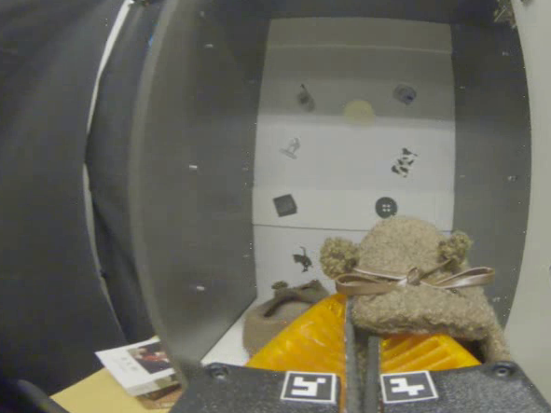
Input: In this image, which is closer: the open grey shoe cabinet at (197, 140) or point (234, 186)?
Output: The open grey shoe cabinet at (197, 140), I think.
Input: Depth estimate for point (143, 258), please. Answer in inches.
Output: 10.5 inches.
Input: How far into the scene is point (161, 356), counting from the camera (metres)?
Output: Roughly 0.582 metres from the viewpoint.
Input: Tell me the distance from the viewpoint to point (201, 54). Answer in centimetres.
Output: Estimated at 30.8 centimetres.
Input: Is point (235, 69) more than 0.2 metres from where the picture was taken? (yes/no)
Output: Yes.
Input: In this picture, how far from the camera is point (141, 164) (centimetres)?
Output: About 25.7 centimetres from the camera.
